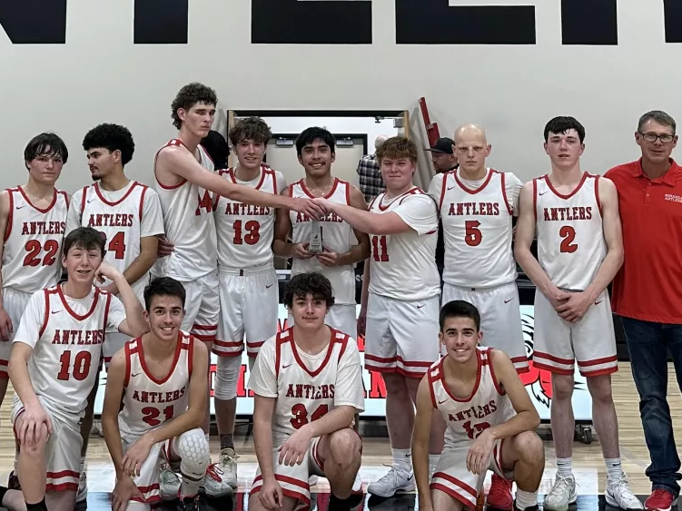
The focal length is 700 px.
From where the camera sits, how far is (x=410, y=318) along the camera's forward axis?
3688 mm

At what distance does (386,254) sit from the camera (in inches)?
149

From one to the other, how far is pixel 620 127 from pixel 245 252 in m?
6.13

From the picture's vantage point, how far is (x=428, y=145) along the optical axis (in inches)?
328

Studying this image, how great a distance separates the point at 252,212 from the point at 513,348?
161cm

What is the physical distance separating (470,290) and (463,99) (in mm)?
5093

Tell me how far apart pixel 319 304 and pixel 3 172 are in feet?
21.2

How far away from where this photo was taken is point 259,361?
3282 millimetres

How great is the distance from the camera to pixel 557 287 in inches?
142

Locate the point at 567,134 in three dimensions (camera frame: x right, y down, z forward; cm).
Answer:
(115, -61, 363)

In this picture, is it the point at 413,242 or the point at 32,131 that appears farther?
the point at 32,131

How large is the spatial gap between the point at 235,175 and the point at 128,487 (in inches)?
71.5

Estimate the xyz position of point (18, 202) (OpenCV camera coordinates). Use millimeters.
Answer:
(-1662, -272, 3566)

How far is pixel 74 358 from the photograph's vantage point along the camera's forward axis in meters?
3.27

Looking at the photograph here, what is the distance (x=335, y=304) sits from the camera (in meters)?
3.89

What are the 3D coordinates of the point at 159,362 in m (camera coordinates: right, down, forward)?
(-0.85, 0.50, 3.26)

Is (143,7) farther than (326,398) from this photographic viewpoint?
Yes

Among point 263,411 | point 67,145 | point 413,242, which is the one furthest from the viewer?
point 67,145

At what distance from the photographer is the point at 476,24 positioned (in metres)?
8.35

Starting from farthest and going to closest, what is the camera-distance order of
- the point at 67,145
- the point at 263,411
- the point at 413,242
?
the point at 67,145 > the point at 413,242 > the point at 263,411

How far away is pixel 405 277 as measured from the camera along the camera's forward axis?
3.73 metres

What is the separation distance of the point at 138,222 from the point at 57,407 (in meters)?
1.04

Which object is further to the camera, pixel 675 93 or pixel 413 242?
pixel 675 93
